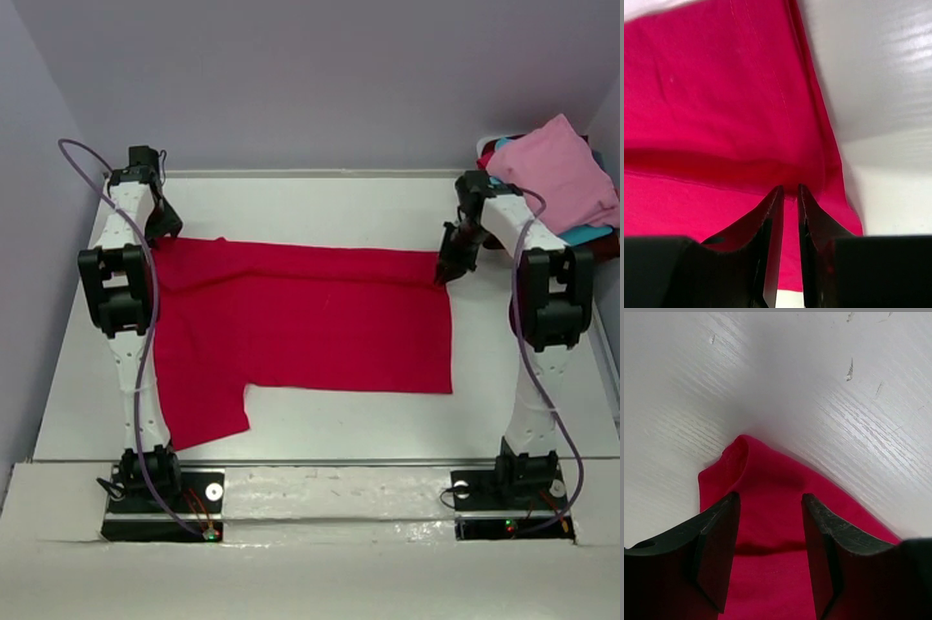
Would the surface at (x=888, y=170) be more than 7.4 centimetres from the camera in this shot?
yes
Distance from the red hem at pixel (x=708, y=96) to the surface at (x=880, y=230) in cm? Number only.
16.5
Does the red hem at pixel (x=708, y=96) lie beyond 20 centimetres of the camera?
no
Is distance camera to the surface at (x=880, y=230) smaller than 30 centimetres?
yes
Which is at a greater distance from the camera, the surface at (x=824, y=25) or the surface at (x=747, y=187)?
surface at (x=747, y=187)
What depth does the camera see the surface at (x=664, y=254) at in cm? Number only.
3.9
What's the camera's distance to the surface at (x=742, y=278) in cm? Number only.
7.0
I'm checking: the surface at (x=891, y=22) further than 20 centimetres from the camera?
no
